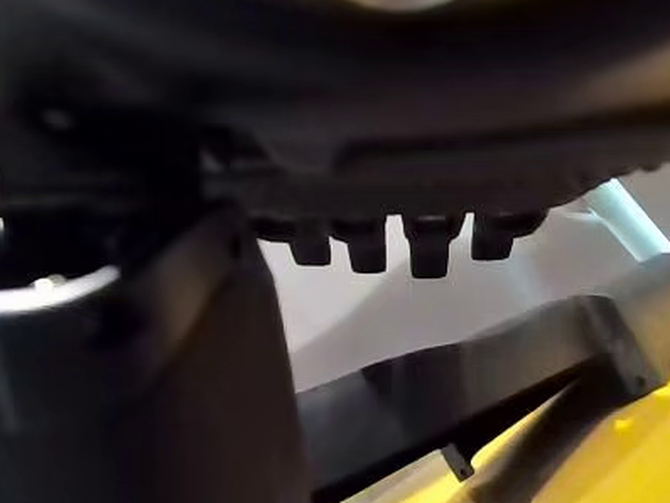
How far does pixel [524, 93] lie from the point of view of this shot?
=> 52 mm
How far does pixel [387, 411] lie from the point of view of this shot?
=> 126 mm
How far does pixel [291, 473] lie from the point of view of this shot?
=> 70 mm
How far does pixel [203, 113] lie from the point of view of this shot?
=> 55 mm
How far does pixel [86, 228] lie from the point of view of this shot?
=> 57 mm
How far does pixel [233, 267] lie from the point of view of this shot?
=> 62 mm
